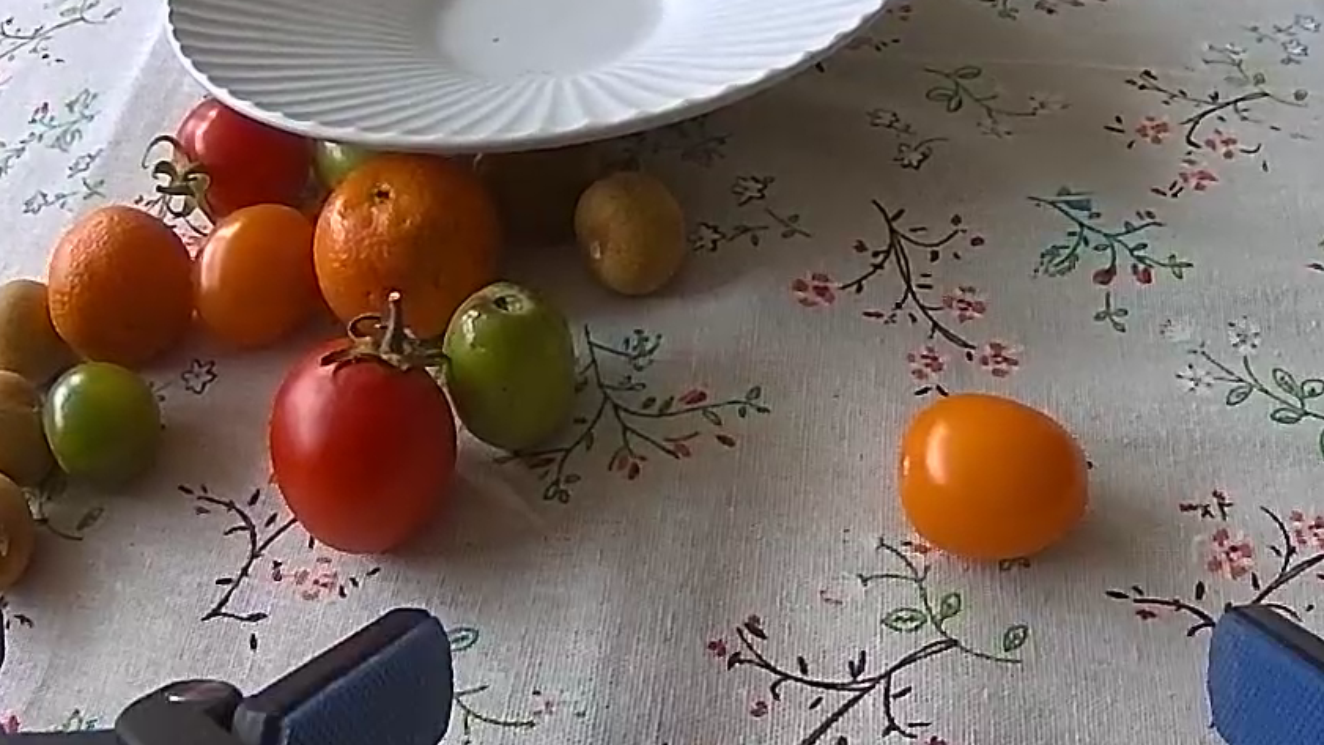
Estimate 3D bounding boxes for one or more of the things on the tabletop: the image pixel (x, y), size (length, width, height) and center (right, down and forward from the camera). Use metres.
red tomato: [362, 444], [0.034, 0.029, 0.035], [-0.056, 0.019, 0.221] m
green tomato: [101, 421], [0.025, 0.019, 0.022], [-0.123, 0.014, 0.238] m
orange tomato: [983, 476], [0.034, 0.026, 0.023], [0.062, 0.023, 0.217] m
green tomato: [509, 353], [0.023, 0.023, 0.031], [-0.030, 0.003, 0.234] m
orange tomato: [255, 276], [0.026, 0.025, 0.024], [-0.093, -0.019, 0.262] m
small brown fruit: [630, 230], [0.022, 0.020, 0.023], [-0.007, -0.028, 0.262] m

